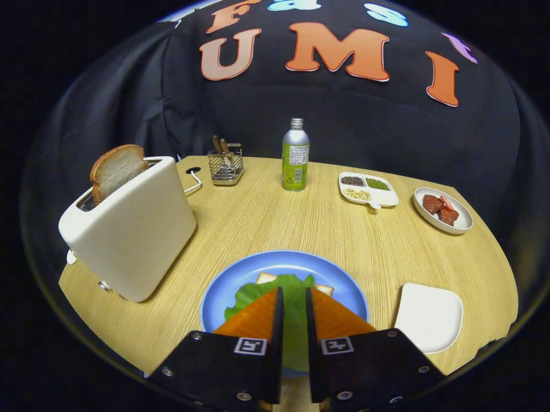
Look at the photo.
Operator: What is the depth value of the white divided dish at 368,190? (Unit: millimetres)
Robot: 435
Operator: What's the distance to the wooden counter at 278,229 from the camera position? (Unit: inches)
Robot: 13.4
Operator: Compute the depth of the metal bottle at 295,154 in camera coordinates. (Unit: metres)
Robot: 0.401
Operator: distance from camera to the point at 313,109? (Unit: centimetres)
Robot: 57.6
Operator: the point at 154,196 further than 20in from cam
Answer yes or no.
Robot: No.
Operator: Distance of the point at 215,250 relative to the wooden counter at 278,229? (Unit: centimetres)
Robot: 12.3
